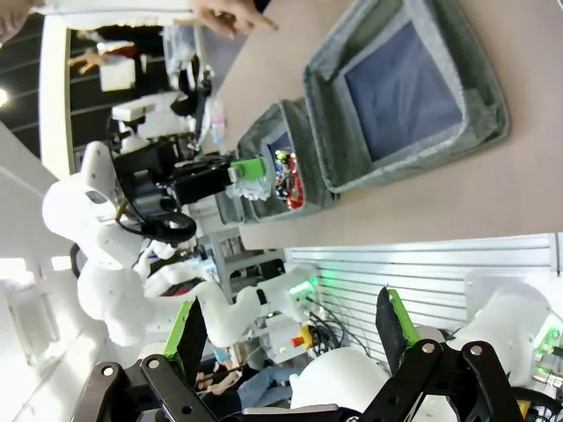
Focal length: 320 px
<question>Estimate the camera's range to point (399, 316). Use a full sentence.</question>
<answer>Along the camera's viewing axis, point (399, 316) is 11.3 centimetres out.</answer>
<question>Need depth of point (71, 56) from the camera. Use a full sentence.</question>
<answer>The range from the camera to point (71, 56) is 445.9 centimetres.</answer>
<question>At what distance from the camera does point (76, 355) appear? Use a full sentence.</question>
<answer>The camera is separated from point (76, 355) by 300.5 centimetres.</answer>
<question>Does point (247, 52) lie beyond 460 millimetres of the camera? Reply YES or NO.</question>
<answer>YES</answer>
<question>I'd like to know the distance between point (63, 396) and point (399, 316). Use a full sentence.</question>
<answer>The distance of point (63, 396) from point (399, 316) is about 338.3 centimetres.</answer>
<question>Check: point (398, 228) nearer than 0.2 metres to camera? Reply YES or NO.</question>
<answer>NO</answer>
